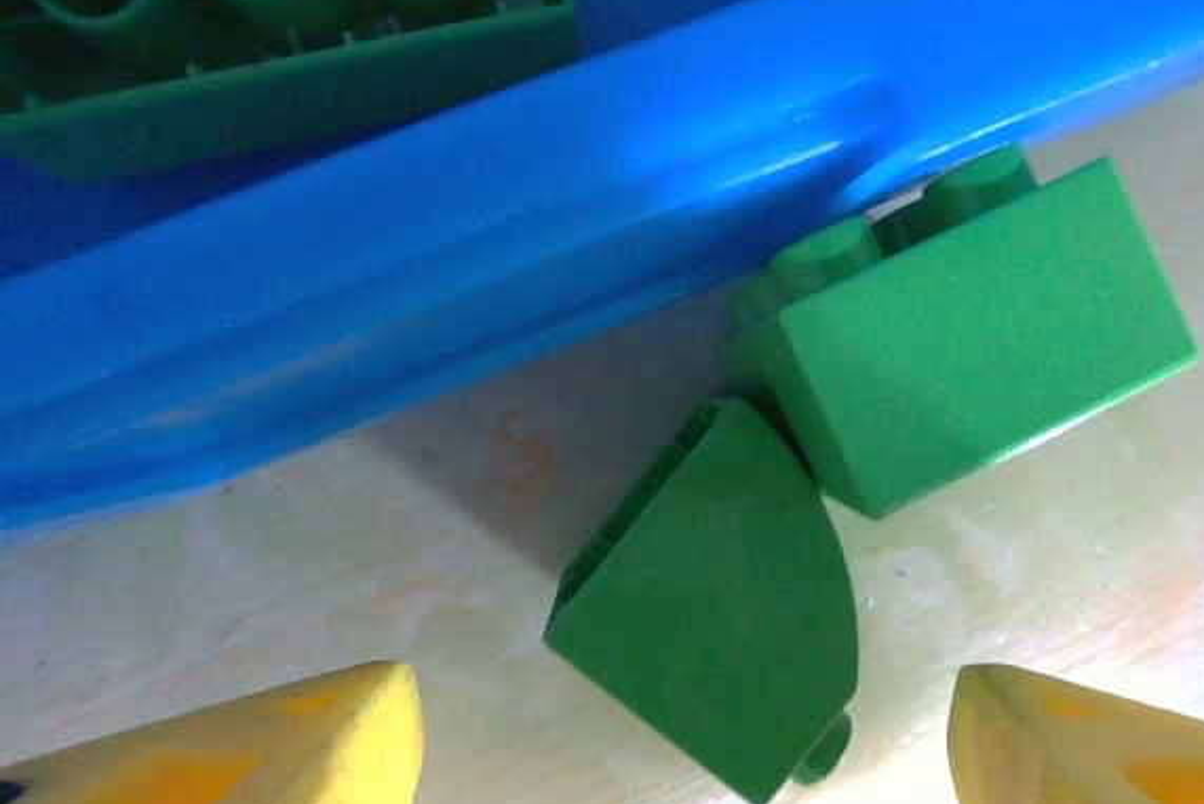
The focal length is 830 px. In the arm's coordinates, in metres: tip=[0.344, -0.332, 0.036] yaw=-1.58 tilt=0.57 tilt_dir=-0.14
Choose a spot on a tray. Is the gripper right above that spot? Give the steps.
Tray: at (422, 311)
Going straight down, the gripper lands at: (684, 653)
Gap right in the image ~ -0.022 m
Gap up in the image ~ 0.034 m
Image right, in the arm's axes = (cos(yaw), sin(yaw)) = (cos(-1.58), sin(-1.58)) = (-0.009, -1.000)
Image up, in the arm's axes = (-sin(yaw), cos(yaw)) = (1.000, -0.009)
Move = gap right * image right + gap up * image up = -0.022 * (-0.009, -1.000) + 0.034 * (1.000, -0.009) = (0.034, 0.022) m
Goal = tip + move = (0.344, -0.332) + (0.034, 0.022) = (0.378, -0.310) m
Length of the move = sqrt(0.034**2 + 0.022**2) = 0.040 m
Lined up (within 0.02 m)? 0.040 >= 0.02, so no
